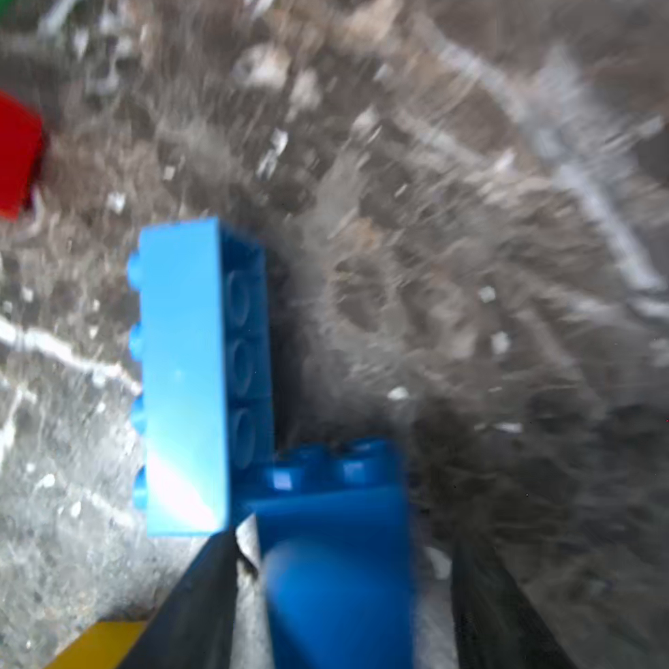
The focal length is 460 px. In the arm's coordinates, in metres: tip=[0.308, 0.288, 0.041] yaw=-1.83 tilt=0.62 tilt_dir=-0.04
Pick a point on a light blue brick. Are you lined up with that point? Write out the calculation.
Light blue brick: pixel (193, 367)
Spot straight below the gripper: (339, 553)
Offset right in the picture: about -0.031 m
Offset up in the picture: about 0.035 m
Picture right, in the arm's axes = (cos(yaw), sin(yaw)) = (cos(-1.83), sin(-1.83)) = (-0.256, -0.967)
Picture up, in the arm's axes = (-sin(yaw), cos(yaw)) = (0.967, -0.256)
Move = offset right * picture right + offset up * picture up = -0.031 * (-0.256, -0.967) + 0.035 * (0.967, -0.256) = (0.042, 0.021) m
Target = tip + move = (0.308, 0.288) + (0.042, 0.021) = (0.350, 0.309) m
Distance to move = sqrt(0.042^2 + 0.021^2) = 0.047 m
Lined up (within 0.02 m)? 0.047 >= 0.02, so no
